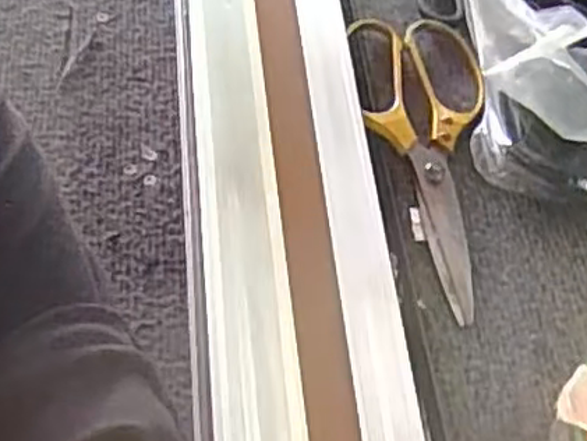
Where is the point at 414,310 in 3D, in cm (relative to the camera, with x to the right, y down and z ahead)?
(5.8, 4.3, 42.4)

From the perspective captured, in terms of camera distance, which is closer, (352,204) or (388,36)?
(352,204)

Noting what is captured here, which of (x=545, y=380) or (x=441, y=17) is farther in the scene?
(x=441, y=17)

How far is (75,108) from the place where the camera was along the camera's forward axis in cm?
49.4

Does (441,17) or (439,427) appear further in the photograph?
(441,17)

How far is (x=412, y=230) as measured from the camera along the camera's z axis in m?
0.45

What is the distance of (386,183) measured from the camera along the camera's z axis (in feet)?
1.53

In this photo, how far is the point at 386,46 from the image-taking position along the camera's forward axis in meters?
0.52

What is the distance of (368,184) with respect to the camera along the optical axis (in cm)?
43.2

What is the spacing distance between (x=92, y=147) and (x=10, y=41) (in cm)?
9.4

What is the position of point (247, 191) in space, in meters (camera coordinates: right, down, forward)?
(-0.022, -0.014, 0.420)

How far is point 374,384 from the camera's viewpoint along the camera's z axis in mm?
386

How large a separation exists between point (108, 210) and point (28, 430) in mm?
177

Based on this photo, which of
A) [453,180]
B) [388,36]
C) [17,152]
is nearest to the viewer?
[17,152]

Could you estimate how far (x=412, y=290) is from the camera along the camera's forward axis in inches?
16.96

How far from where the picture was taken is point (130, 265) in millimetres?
441

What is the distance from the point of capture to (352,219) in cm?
41.7

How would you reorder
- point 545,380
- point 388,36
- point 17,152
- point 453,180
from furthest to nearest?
point 388,36 → point 453,180 → point 545,380 → point 17,152

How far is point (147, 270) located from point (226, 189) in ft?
0.19

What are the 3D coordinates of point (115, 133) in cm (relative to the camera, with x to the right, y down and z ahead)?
(-9.6, -4.7, 48.4)

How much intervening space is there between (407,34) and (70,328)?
0.958 feet

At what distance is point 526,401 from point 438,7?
10.20 inches
